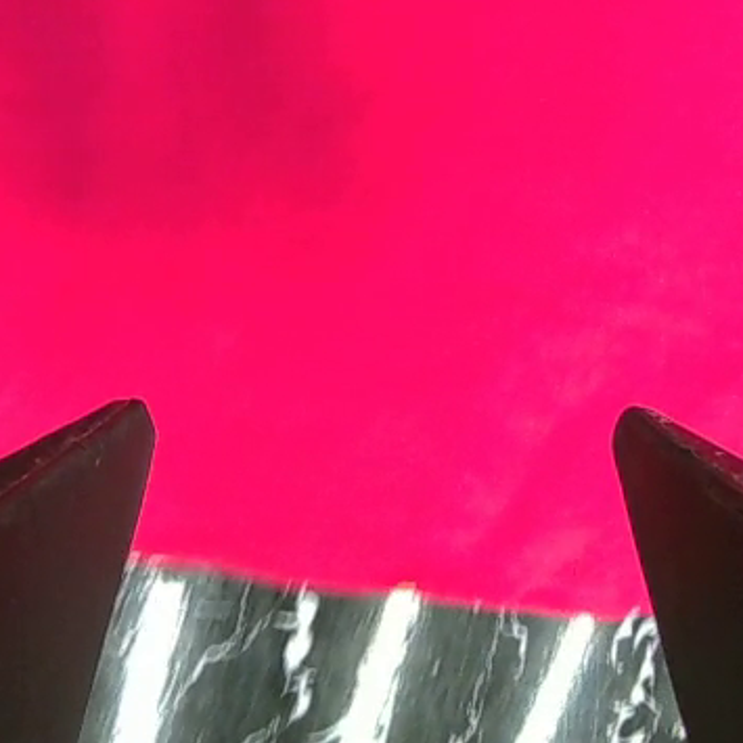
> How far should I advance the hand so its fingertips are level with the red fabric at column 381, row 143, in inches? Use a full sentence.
The forward offset of the red fabric at column 381, row 143 from the gripper's fingertips along the approach axis is 3.4 inches.
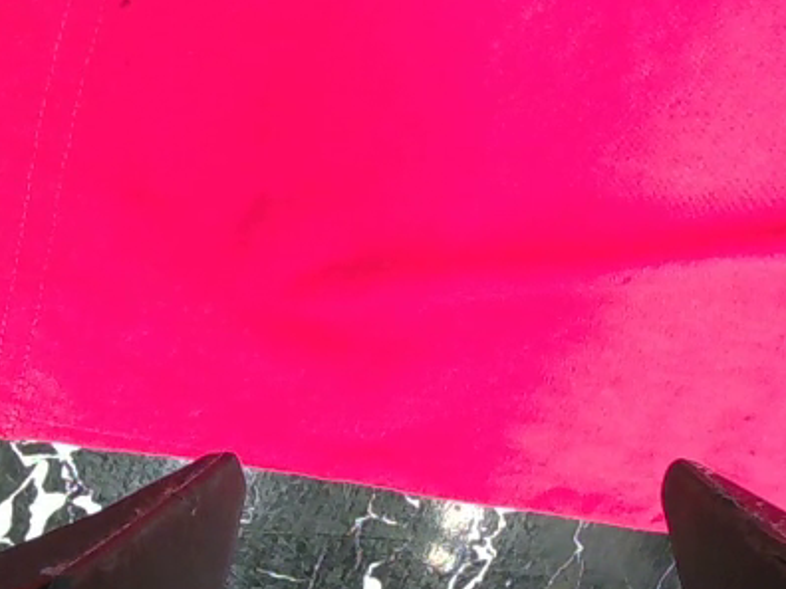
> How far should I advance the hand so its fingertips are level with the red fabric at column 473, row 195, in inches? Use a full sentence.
The forward offset of the red fabric at column 473, row 195 from the gripper's fingertips along the approach axis is 4.0 inches.
